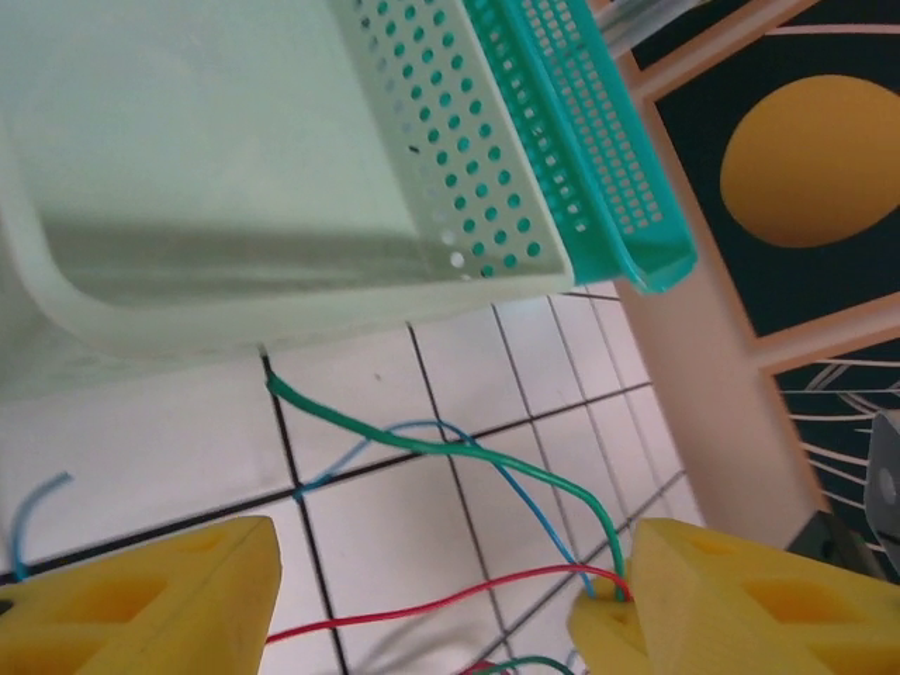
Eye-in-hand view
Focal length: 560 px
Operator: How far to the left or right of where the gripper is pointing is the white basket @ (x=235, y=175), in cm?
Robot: Maybe 9.7 cm left.
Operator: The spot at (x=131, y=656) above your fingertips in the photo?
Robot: No.
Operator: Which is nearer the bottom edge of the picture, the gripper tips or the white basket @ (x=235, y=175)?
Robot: The gripper tips are nearer the bottom of the picture than the white basket @ (x=235, y=175).
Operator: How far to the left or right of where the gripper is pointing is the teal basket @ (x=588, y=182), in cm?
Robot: Maybe 7.5 cm right.
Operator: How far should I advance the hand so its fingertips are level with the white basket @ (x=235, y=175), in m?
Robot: 0.184 m.
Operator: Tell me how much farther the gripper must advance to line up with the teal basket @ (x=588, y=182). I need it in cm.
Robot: Approximately 24.6 cm.
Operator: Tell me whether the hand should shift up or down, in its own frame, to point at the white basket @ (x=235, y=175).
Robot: Shift up.
